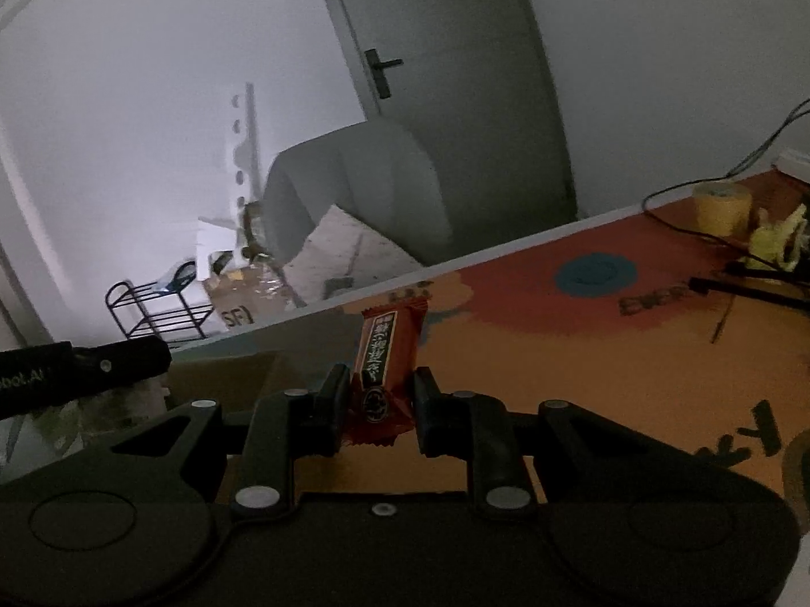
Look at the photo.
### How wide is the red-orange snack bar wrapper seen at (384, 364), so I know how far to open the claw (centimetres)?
~1.8 cm

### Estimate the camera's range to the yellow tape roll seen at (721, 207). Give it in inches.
~14.1 in

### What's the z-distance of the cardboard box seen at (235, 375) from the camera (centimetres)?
~30.3 cm

